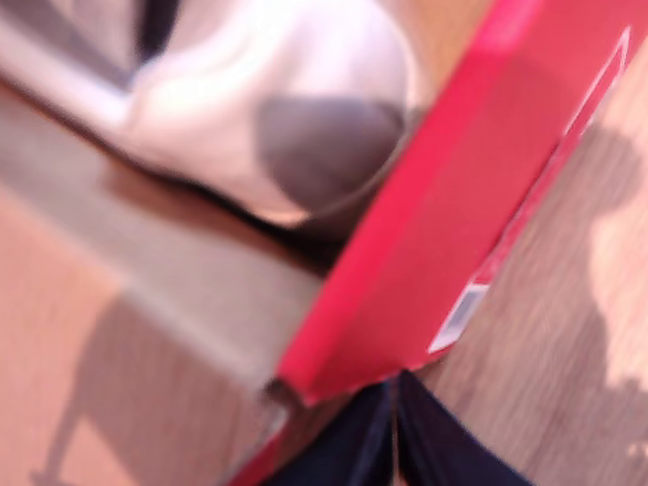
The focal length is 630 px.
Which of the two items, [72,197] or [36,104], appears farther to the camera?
[36,104]

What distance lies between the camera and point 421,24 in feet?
0.645

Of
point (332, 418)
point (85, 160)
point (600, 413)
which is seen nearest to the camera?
point (332, 418)

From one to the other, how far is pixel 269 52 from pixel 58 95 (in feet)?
0.189

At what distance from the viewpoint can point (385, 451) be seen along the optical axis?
10.8 centimetres

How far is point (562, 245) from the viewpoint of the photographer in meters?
0.182

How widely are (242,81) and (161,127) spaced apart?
0.061ft

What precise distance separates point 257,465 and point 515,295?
0.114 m

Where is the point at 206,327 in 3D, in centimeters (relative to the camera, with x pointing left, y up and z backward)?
(1.8, -1.3, -9.9)

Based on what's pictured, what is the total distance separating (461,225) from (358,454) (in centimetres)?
4.4

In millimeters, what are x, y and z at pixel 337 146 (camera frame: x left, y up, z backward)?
(-3, 22, -146)

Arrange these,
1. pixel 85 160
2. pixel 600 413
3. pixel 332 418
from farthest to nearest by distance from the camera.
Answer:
pixel 600 413, pixel 85 160, pixel 332 418

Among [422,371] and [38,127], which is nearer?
[38,127]

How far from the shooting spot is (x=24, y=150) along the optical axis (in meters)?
0.133

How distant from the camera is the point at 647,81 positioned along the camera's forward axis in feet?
0.580

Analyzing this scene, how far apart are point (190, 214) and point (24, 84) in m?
0.052

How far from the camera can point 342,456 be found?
9.4 cm

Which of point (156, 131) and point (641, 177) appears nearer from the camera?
point (156, 131)

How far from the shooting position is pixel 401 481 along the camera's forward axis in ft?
0.379

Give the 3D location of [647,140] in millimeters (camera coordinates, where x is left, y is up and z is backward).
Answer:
(-93, 30, -176)

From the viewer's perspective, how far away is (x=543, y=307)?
0.598 feet

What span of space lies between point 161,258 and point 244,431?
3.8 centimetres

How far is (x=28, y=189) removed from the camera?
11.7cm
